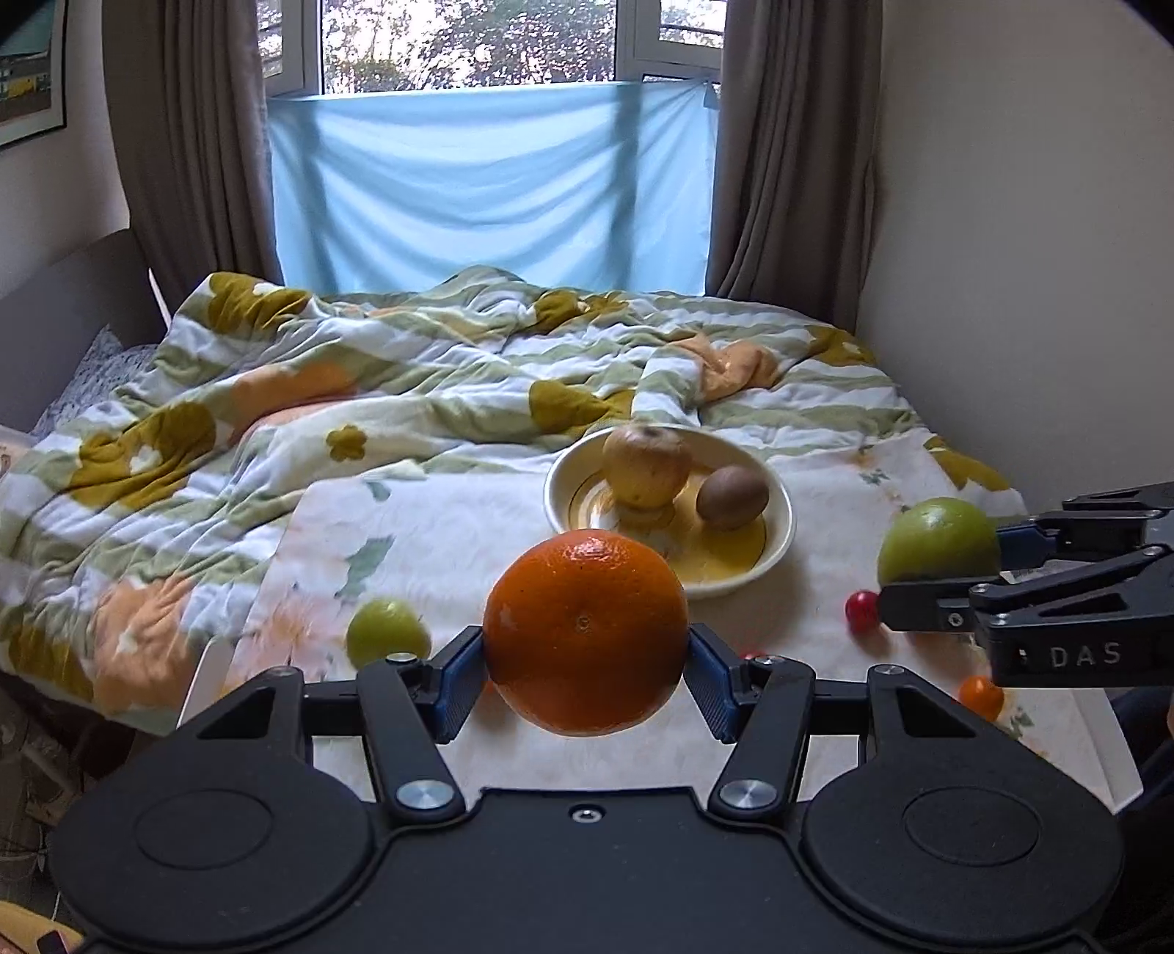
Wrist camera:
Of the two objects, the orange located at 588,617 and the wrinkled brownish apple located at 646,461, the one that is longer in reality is the wrinkled brownish apple.
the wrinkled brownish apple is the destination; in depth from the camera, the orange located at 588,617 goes farther
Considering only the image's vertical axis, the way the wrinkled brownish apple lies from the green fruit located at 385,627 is up.
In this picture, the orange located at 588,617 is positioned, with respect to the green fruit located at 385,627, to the right.
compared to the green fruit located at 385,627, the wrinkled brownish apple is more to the right in this shot.
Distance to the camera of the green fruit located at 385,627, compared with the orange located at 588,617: farther.
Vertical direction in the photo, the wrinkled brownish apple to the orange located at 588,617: down.
